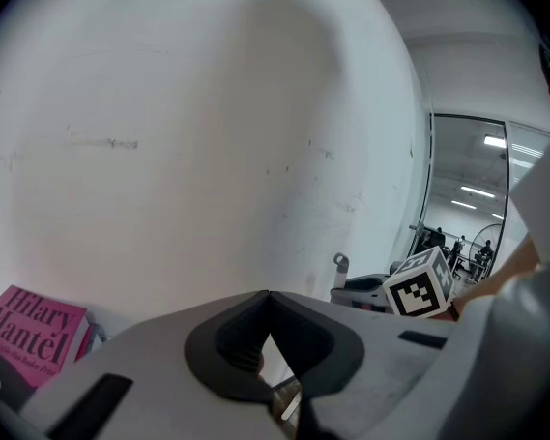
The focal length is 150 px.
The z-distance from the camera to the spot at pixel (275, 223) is 21 cm.
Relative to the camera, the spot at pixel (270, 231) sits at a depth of 21 cm.
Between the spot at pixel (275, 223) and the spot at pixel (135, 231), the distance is 17 cm.
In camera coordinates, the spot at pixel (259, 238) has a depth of 20 cm.
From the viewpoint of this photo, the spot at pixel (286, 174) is 19 cm away.
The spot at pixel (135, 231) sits 11 cm from the camera.
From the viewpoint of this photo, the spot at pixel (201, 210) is 15 cm away.
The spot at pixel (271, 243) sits 21 cm from the camera.
